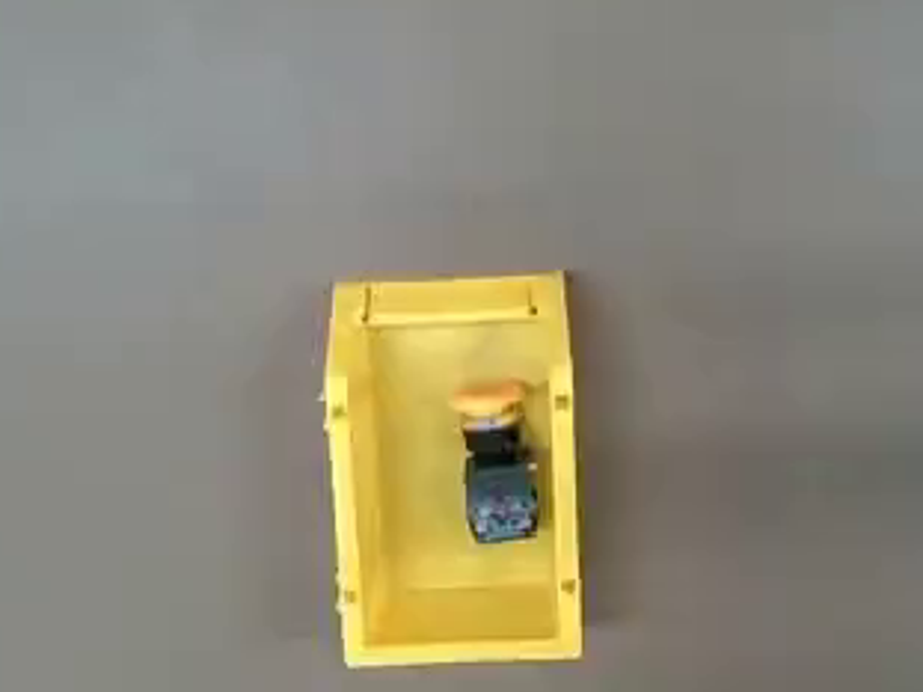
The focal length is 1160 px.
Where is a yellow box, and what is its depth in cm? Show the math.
Pixel: (425, 595)
Endpoints: (444, 282), (461, 661)
Size in the image = sqrt((461 - 444)**2 + (661 - 282)**2) = 379 px
Physical size ~ 18.4 cm
Depth = focal length * physical size / size in the image = 1160 * 18.4 / 379 = 56.3 cm
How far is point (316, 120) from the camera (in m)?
0.58
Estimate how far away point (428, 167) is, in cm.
58.3
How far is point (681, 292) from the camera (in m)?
0.59
